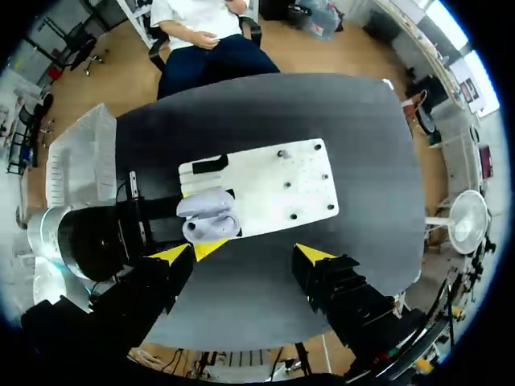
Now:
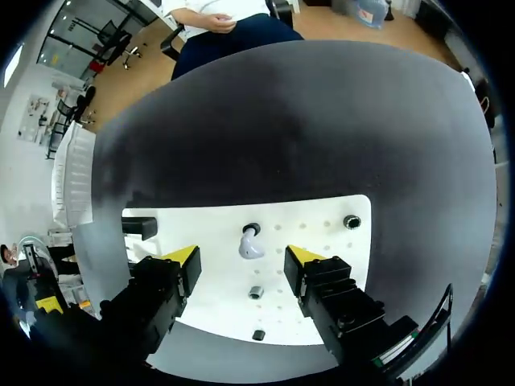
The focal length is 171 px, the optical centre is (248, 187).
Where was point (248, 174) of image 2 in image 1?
[272, 134]
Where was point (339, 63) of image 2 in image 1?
[305, 87]
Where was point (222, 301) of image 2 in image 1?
[269, 199]
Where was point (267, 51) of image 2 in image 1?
[271, 78]
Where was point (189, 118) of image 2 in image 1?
[233, 108]
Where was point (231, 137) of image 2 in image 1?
[261, 119]
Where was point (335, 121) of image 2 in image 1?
[304, 113]
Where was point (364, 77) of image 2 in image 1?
[316, 93]
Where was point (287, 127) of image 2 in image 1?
[286, 115]
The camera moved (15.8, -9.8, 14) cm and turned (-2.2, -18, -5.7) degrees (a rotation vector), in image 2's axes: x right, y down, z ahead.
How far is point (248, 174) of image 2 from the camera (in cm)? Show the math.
In image 1: (272, 134)
Lens distortion: small
With the camera's turn undone = (272, 134) rotated by (2.2, 18, 5.7) degrees = (339, 126)
Parallax in x = 339 - 248 = 91 px
Pixels from centre = 339 - 248 = 91 px
Depth = (focal length * move right - pixels from centre * move ahead) / parallax = (171 * 15.8 - 91 * 14) / 91 = (2701.8 - 1274) / 91 = 1427.8 / 91 = 15.7 cm
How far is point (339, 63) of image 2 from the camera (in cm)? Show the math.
In image 1: (305, 87)
Lens distortion: too large to triangulate
Estimated depth ~ 12.7 cm
